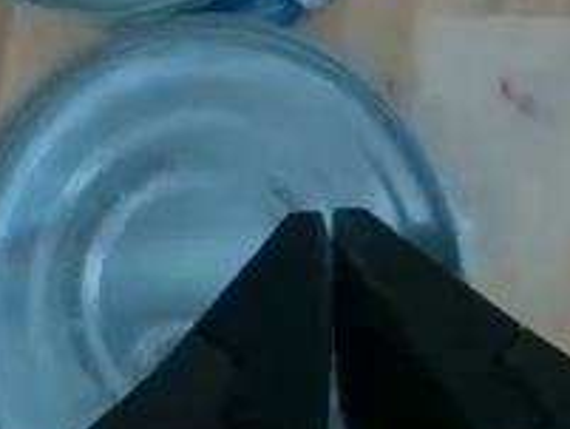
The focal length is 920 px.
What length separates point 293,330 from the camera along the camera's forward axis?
0.077 meters

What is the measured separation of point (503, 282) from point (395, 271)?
0.072 meters

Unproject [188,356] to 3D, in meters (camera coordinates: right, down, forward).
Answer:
(-0.007, 0.011, 0.072)

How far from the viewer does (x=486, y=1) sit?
0.529 ft

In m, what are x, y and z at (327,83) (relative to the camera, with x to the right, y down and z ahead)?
(0.006, -0.019, 0.132)

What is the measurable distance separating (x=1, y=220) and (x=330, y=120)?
55mm

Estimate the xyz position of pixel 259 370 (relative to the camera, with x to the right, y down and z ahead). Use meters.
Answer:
(-0.002, 0.011, 0.070)

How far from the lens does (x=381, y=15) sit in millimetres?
167

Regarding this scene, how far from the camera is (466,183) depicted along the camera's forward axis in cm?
16.0

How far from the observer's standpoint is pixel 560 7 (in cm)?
15.8

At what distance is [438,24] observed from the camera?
0.163 m

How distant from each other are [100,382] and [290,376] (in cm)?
8.0

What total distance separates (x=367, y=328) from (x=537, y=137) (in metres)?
0.079

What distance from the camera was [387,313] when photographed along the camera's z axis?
8.4cm

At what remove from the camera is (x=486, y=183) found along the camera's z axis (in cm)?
15.9

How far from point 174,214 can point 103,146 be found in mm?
16

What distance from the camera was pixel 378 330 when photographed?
0.283 ft
